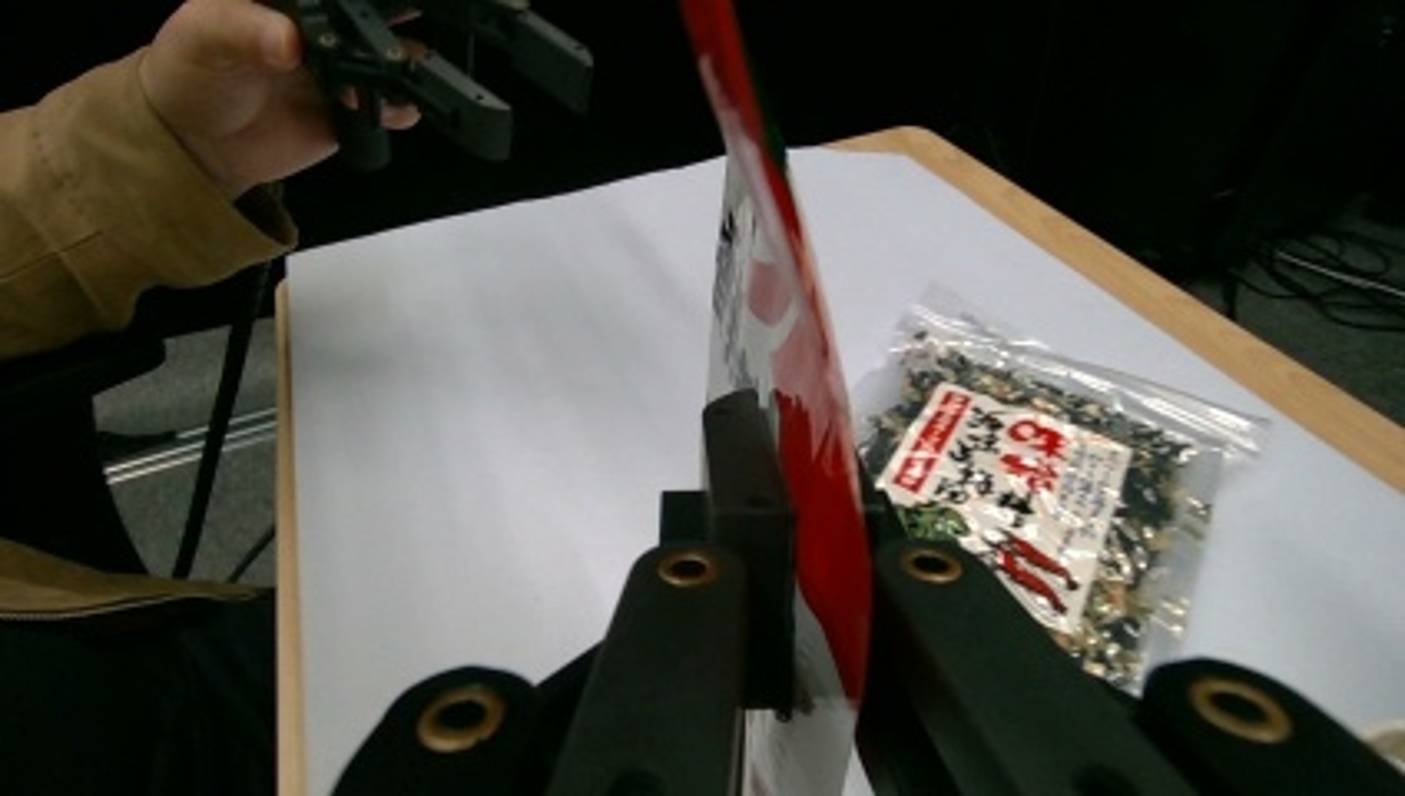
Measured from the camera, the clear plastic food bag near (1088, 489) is thirty-four centimetres away.
